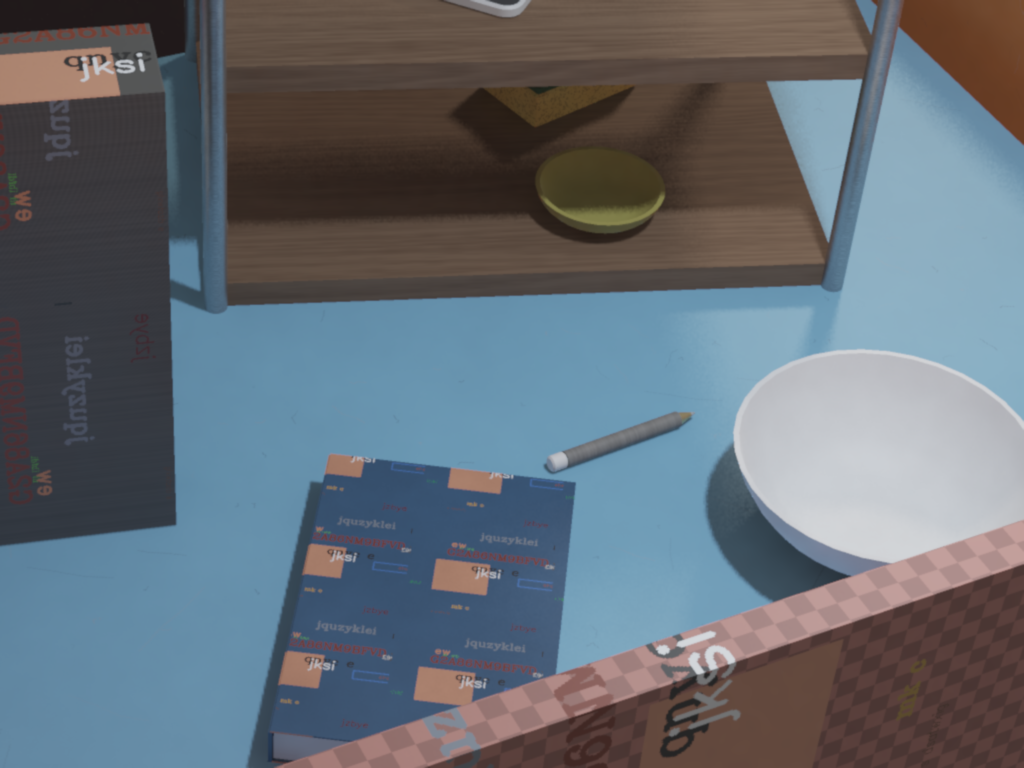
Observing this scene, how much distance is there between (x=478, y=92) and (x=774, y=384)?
35.6 cm

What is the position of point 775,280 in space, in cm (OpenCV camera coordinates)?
(16.3, -6.4, 148.5)

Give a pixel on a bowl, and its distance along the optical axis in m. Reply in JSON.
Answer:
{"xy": [599, 189], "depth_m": 1.514}

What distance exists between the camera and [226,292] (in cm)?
142.5

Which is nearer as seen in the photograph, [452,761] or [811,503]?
[452,761]

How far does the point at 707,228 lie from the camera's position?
149.9 cm

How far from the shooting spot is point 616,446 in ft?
4.467

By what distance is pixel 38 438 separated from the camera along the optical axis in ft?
4.041

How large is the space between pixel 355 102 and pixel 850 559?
508 millimetres

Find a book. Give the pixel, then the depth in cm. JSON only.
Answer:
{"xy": [419, 598], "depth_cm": 123.8}

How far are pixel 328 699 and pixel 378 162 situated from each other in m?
0.452

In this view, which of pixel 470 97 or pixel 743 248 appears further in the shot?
pixel 470 97

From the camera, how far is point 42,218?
1.140 metres

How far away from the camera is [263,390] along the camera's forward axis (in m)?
1.383

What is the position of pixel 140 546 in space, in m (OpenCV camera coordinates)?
(-0.198, 0.087, 1.283)

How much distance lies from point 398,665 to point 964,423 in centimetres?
36.7

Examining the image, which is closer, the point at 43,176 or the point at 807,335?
the point at 43,176

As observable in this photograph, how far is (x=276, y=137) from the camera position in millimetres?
1537

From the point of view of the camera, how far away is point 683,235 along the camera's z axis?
4.895 ft
